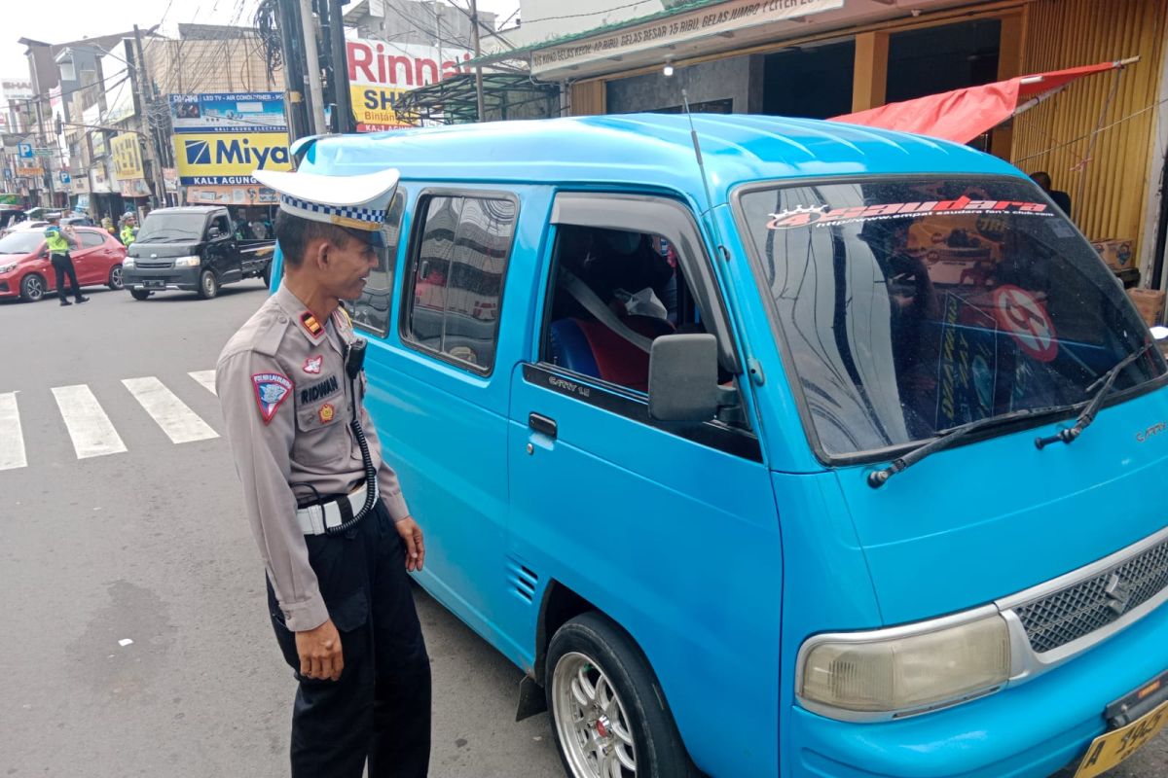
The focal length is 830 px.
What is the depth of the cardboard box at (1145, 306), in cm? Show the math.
Edges: (1149, 288), (1149, 325)
True span ≈ 28.7 cm
Apparent span = 325 - 288 = 37 px
Depth = focal length × true span / apparent span = 830 × 28.7 / 37 = 643.8 cm
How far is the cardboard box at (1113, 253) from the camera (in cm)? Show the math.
Edges: (1092, 245), (1134, 245)
True span ≈ 35.0 cm
Apparent span = 1134 - 1092 = 42 px
Depth = focal length × true span / apparent span = 830 × 35.0 / 42 = 691.7 cm
